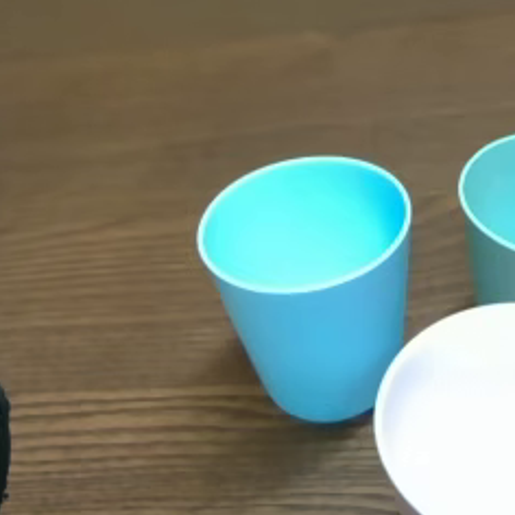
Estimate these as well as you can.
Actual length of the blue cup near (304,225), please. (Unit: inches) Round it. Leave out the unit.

4

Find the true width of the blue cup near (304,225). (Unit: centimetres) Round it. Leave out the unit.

6

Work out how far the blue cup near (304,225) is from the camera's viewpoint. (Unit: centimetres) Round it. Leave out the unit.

29

